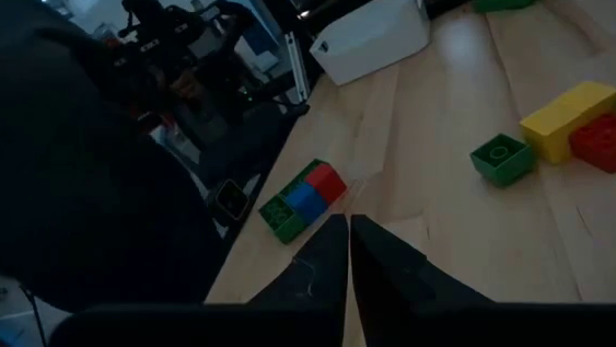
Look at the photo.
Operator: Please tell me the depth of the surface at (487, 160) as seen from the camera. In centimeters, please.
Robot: Approx. 27.7 centimeters.
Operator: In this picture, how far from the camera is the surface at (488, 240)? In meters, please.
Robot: Approx. 0.249 meters.
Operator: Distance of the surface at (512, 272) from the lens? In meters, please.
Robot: Approx. 0.224 meters.
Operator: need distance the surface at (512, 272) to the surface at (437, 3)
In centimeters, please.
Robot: Approx. 56.9 centimeters.
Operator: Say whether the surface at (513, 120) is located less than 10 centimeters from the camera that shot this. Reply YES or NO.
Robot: NO.
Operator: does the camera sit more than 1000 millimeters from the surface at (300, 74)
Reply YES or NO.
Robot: NO.
